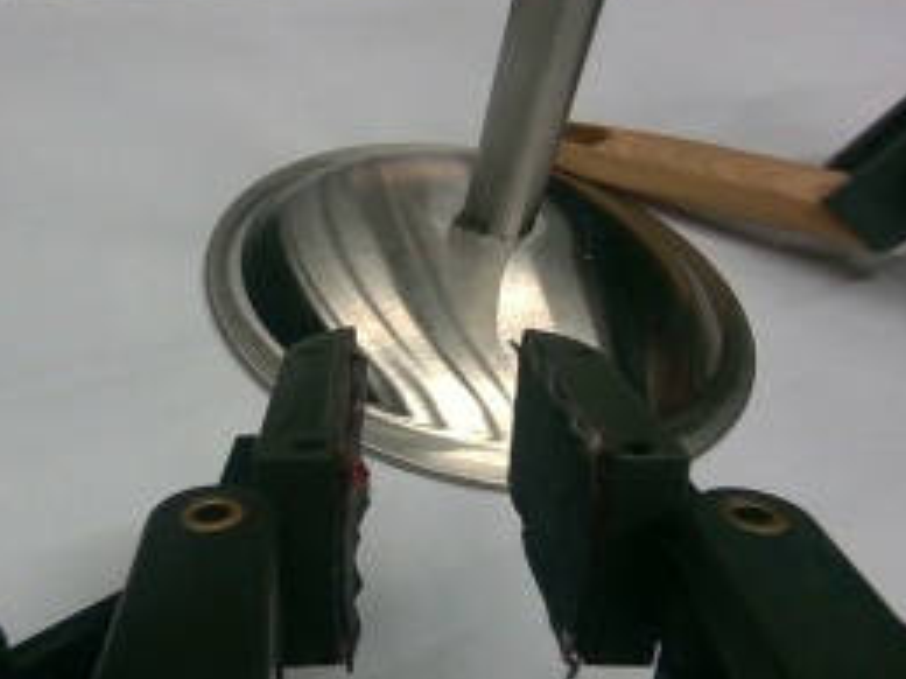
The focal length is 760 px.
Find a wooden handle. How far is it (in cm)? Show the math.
Pixel: (715, 180)
Endpoints: (705, 213), (719, 148)
Apparent size = sqrt((719 - 705)**2 + (213 - 148)**2) = 66 px
True size ~ 2.1 cm
Distance = focal length * true size / apparent size = 760 * 2.1 / 66 = 24.2 cm
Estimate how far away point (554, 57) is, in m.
0.163
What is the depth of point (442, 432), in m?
0.162
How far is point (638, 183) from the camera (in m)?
0.245
